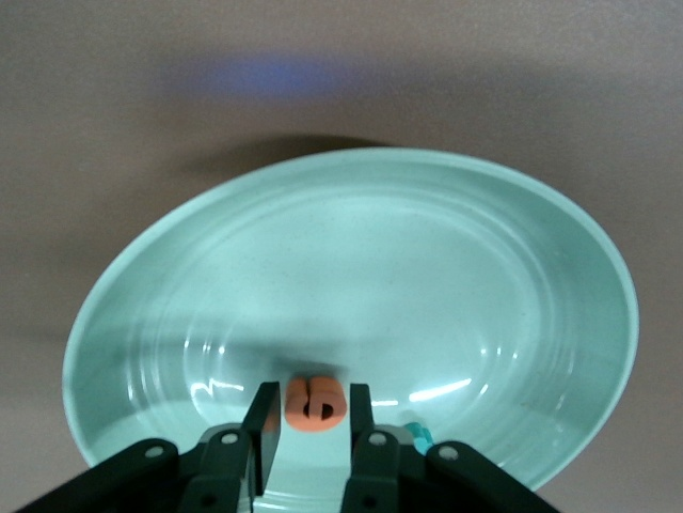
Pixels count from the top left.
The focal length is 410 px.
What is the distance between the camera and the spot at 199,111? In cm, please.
11.5 centimeters.

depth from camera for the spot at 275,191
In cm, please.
11.7 centimeters.

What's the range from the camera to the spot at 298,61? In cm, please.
11.1 centimeters.

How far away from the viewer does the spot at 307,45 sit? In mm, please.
110 millimeters.

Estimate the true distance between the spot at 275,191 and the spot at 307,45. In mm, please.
40 millimeters.

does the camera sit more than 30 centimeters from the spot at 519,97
No.

